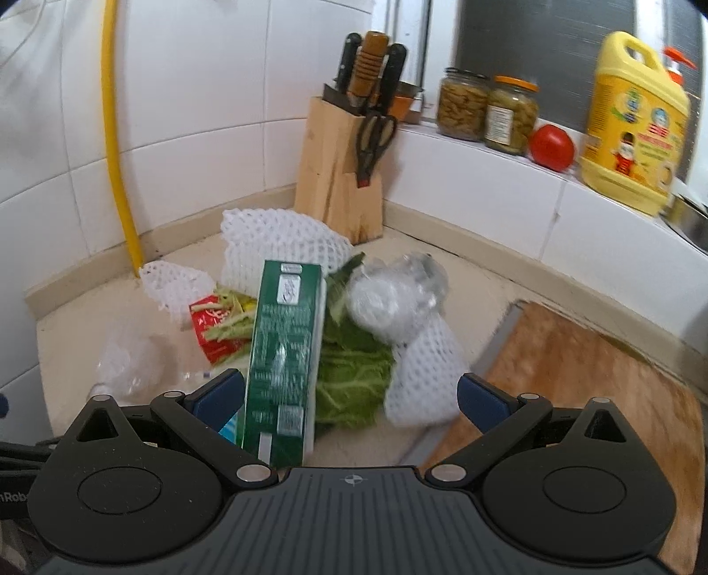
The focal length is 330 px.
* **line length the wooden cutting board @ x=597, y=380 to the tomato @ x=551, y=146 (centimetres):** 31.1
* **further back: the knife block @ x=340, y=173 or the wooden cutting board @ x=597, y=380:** knife block
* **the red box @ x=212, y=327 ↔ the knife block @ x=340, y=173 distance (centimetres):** 29.0
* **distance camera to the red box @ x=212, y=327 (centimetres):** 25.8
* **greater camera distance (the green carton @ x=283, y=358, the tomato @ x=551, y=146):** tomato
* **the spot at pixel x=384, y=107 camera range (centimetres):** 39.8
